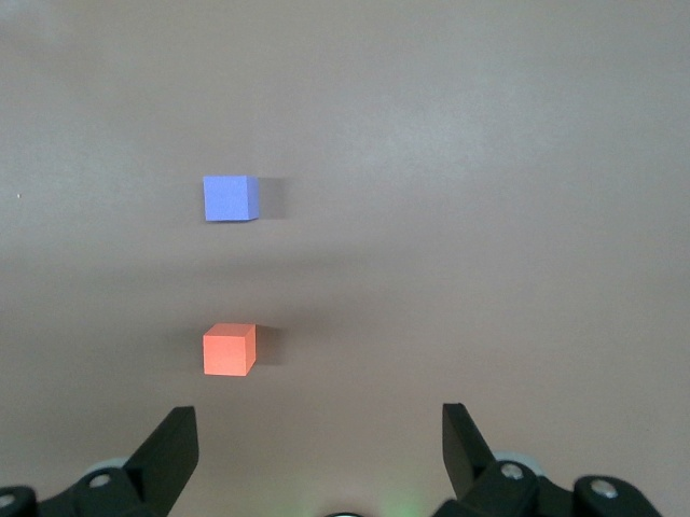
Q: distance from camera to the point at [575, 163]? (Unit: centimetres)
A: 60.2 centimetres
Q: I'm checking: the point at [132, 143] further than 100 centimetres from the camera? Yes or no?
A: No
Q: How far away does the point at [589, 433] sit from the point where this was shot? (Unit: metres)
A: 0.672 metres
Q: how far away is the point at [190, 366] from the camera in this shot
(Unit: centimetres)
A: 67.8 centimetres
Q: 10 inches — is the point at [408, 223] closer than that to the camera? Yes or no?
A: No
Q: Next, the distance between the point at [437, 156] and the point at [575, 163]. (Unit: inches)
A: 7.9 inches
